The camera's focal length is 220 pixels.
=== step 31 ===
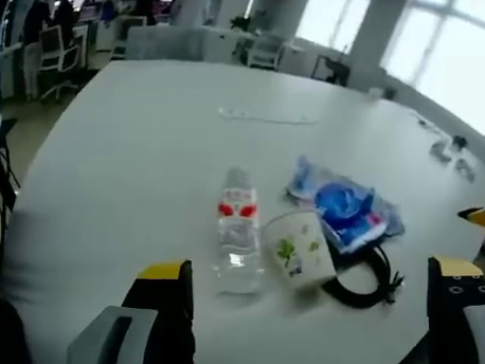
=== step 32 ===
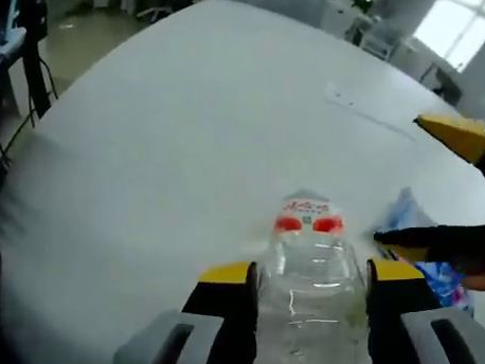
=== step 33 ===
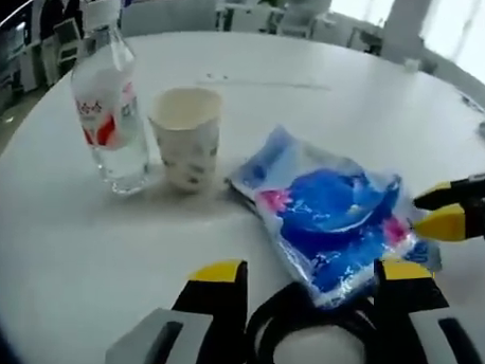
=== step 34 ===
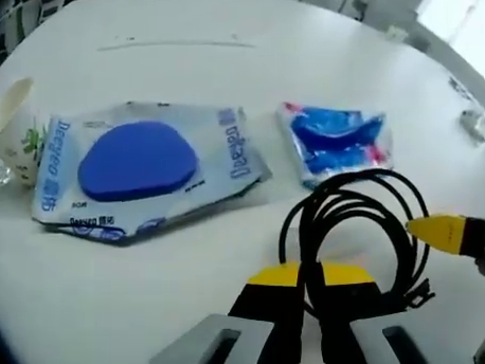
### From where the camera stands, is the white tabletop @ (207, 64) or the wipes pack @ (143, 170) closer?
The wipes pack.

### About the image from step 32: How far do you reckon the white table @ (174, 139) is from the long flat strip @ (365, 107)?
Roughly 397 mm.

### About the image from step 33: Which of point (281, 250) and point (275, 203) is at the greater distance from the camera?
Point (275, 203).

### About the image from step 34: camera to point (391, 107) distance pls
Roughly 331 mm.

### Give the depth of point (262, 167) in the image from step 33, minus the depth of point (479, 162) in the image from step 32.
157 mm.

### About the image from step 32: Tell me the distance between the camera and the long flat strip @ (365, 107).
Roughly 416 mm.

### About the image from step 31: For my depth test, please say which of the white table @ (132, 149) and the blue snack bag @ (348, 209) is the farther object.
The white table.

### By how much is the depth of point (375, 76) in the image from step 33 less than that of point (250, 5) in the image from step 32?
158 mm.

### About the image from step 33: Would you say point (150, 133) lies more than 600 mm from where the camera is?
Nope.

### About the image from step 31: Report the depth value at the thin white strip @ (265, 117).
Roughly 596 mm.

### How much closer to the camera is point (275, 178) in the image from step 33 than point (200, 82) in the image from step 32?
103 mm.

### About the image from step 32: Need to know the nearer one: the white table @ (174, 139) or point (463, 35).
The white table @ (174, 139).

